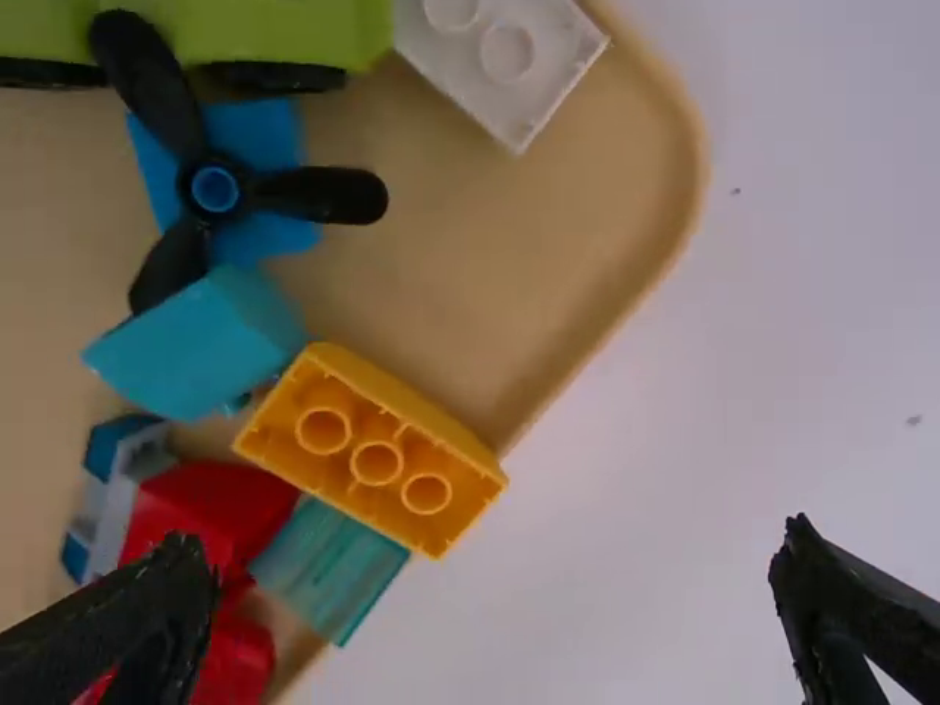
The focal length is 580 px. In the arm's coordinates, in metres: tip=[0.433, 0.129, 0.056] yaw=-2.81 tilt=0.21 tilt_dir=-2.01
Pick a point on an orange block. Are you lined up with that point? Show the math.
Orange block: pixel (375, 448)
Going straight down, the gripper lands at: (448, 409)
Offset right in the image ~ -0.020 m
Offset up in the image ~ -0.007 m
Image right, in the arm's axes = (cos(yaw), sin(yaw)) = (cos(-2.81), sin(-2.81)) = (-0.946, -0.326)
Image up, in the arm's axes = (-sin(yaw), cos(yaw)) = (0.326, -0.946)
Move = offset right * image right + offset up * image up = -0.020 * (-0.946, -0.326) + (-0.007) * (0.326, -0.946) = (0.017, 0.013) m
Target = tip + move = (0.433, 0.129) + (0.017, 0.013) = (0.450, 0.142) m
Length of the move = sqrt(0.017**2 + 0.013**2) = 0.021 m
Lined up (within 0.02 m)? 0.021 >= 0.02, so no
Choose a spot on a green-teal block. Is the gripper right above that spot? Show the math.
Green-teal block: pixel (331, 567)
Going straight down, the gripper lands at: (448, 409)
Offset right in the image ~ -0.035 m
Offset up in the image ~ -0.039 m
Image right, in the arm's axes = (cos(yaw), sin(yaw)) = (cos(-2.81), sin(-2.81)) = (-0.946, -0.326)
Image up, in the arm's axes = (-sin(yaw), cos(yaw)) = (0.326, -0.946)
Move = offset right * image right + offset up * image up = -0.035 * (-0.946, -0.326) + (-0.039) * (0.326, -0.946) = (0.020, 0.048) m
Target = tip + move = (0.433, 0.129) + (0.020, 0.048) = (0.453, 0.177) m
Length of the move = sqrt(0.020**2 + 0.048**2) = 0.052 m
Lined up (within 0.02 m)? 0.052 >= 0.02, so no
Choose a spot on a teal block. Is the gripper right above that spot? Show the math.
Teal block: pixel (193, 354)
Going straight down, the gripper lands at: (448, 409)
Offset right in the image ~ -0.058 m
Offset up in the image ~ 0.026 m
Image right, in the arm's axes = (cos(yaw), sin(yaw)) = (cos(-2.81), sin(-2.81)) = (-0.946, -0.326)
Image up, in the arm's axes = (-sin(yaw), cos(yaw)) = (0.326, -0.946)
Move = offset right * image right + offset up * image up = -0.058 * (-0.946, -0.326) + 0.026 * (0.326, -0.946) = (0.063, -0.006) m
Target = tip + move = (0.433, 0.129) + (0.063, -0.006) = (0.496, 0.123) m
Length of the move = sqrt(0.063**2 + (-0.006)**2) = 0.063 m
Lined up (within 0.02 m)? 0.063 >= 0.02, so no
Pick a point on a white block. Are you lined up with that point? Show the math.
White block: pixel (507, 66)
Going straight down, the gripper lands at: (448, 409)
Offset right in the image ~ 0.015 m
Offset up in the image ~ 0.086 m
Image right, in the arm's axes = (cos(yaw), sin(yaw)) = (cos(-2.81), sin(-2.81)) = (-0.946, -0.326)
Image up, in the arm's axes = (-sin(yaw), cos(yaw)) = (0.326, -0.946)
Move = offset right * image right + offset up * image up = 0.015 * (-0.946, -0.326) + 0.086 * (0.326, -0.946) = (0.014, -0.086) m
Target = tip + move = (0.433, 0.129) + (0.014, -0.086) = (0.447, 0.043) m
Length of the move = sqrt(0.014**2 + (-0.086)**2) = 0.087 m
Lined up (within 0.02 m)? 0.087 >= 0.02, so no
